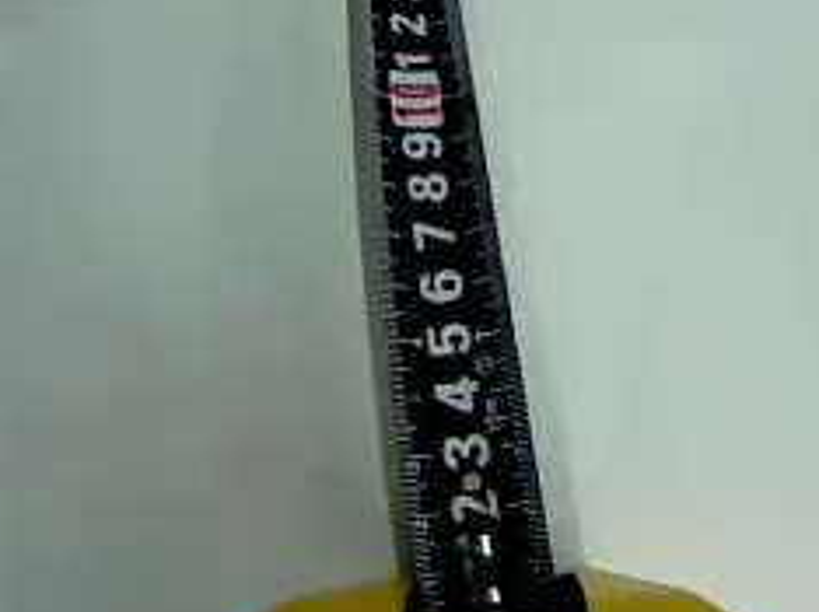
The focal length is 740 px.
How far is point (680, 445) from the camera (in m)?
0.135
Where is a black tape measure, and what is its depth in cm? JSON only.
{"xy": [470, 508], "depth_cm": 11.4}
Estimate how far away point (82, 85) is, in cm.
16.8
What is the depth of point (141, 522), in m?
0.132
